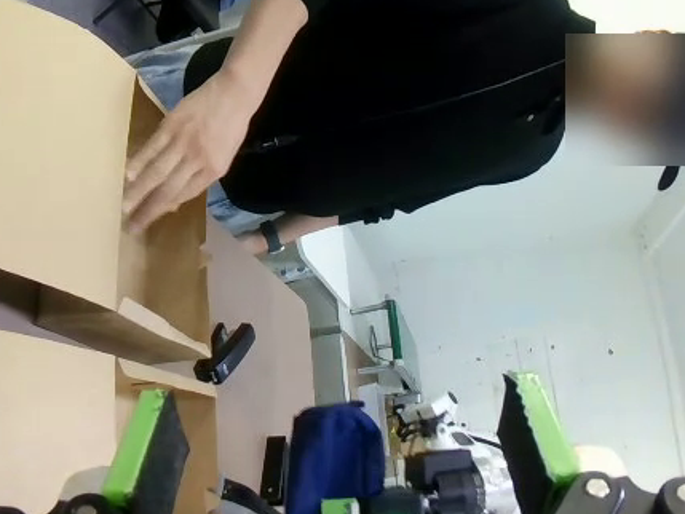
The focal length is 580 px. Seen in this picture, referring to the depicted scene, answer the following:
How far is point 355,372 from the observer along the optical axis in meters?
2.284

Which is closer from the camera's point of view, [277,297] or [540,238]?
[277,297]

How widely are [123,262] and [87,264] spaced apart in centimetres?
18.9

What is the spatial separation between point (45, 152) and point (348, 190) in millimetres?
551

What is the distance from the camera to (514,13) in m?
0.723

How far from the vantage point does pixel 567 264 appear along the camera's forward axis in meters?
4.026

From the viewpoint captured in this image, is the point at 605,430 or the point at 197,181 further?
the point at 605,430

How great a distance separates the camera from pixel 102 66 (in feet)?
1.533

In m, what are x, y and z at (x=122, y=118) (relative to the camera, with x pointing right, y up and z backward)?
(-0.195, 0.121, -0.477)

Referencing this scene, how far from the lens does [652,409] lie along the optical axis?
3391mm

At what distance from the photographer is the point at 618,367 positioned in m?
3.581

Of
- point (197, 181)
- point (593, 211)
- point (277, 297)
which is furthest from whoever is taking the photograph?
point (593, 211)

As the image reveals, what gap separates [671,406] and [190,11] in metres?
3.631

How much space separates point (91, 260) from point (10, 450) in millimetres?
161

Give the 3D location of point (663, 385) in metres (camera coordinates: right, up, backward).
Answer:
(2.163, -0.880, -3.434)

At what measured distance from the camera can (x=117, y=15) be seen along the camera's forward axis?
2.005 meters

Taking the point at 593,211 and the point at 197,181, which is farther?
the point at 593,211

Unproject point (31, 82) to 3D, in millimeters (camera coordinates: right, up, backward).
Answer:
(-245, 136, -396)

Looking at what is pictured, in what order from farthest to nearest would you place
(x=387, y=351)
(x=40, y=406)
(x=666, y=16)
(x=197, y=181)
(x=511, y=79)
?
(x=666, y=16)
(x=387, y=351)
(x=511, y=79)
(x=197, y=181)
(x=40, y=406)

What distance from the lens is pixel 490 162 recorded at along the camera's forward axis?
839mm

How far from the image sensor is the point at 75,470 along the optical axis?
0.353 m

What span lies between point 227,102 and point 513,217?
11.949 ft

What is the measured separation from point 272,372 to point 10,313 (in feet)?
2.109
